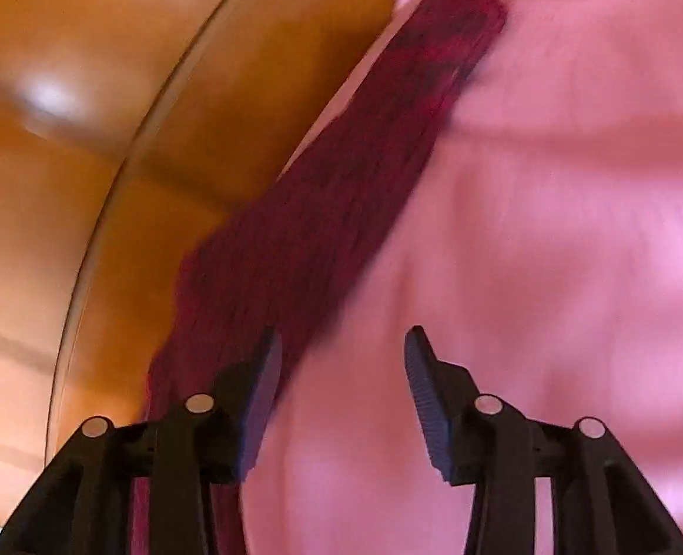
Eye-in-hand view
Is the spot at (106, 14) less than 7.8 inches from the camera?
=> Nope
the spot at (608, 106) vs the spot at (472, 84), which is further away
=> The spot at (472, 84)
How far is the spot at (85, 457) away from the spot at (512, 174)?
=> 7.3 inches
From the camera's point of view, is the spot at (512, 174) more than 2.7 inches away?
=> Yep
